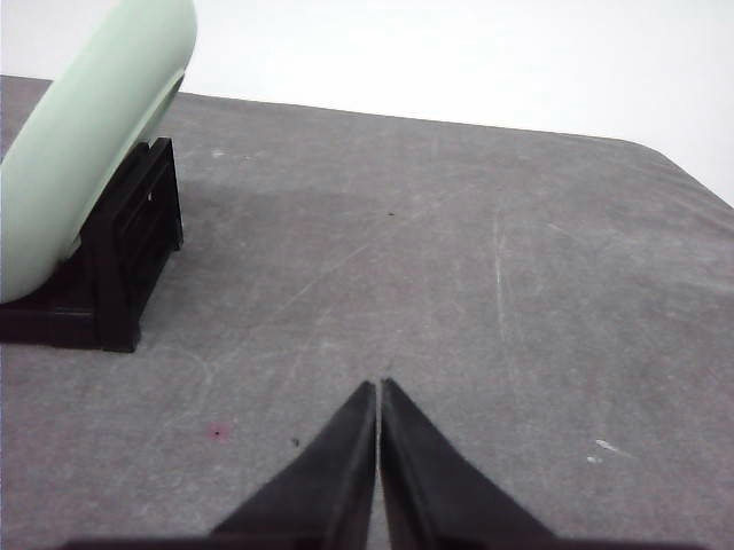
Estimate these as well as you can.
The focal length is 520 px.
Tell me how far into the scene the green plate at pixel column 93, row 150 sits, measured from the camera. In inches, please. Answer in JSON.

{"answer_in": 8}

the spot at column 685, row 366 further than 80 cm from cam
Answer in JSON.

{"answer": false}

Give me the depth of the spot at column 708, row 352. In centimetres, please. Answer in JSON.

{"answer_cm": 34}

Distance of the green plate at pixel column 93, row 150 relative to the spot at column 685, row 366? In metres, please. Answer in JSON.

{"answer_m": 0.35}

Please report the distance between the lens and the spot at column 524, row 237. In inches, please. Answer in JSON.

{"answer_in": 18}

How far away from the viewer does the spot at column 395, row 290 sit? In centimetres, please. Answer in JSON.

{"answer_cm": 36}

